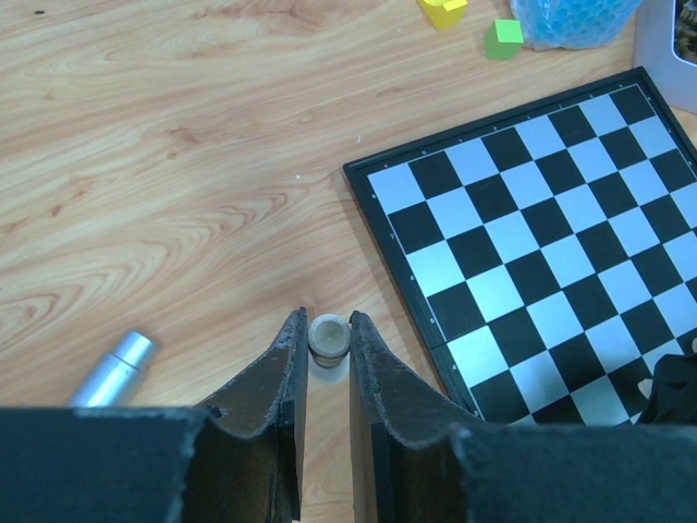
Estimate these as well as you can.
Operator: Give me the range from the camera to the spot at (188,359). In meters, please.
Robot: The camera is 0.337 meters from the spot at (188,359).
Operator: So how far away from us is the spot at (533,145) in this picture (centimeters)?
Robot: Roughly 41.0 centimeters.
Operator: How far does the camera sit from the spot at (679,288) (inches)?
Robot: 15.5 inches from the camera.
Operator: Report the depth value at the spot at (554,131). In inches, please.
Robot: 16.5 inches.
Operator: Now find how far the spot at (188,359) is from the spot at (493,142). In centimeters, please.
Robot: Straight line: 30.2 centimeters.
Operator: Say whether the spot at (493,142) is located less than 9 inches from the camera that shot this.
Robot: No.
